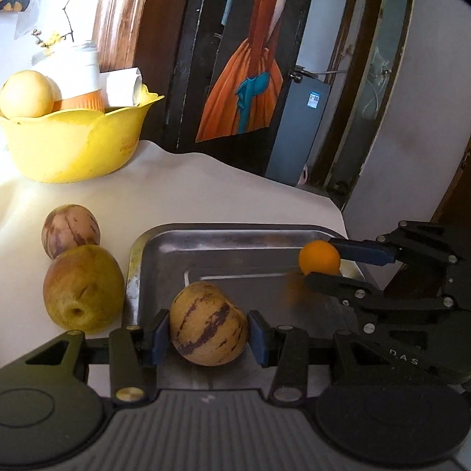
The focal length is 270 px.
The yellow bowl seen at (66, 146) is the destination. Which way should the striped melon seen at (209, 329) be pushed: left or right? left
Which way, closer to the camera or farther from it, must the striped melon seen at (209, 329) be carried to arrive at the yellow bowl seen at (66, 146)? farther
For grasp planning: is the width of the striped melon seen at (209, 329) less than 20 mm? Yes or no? no
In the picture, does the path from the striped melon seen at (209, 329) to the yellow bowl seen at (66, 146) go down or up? up
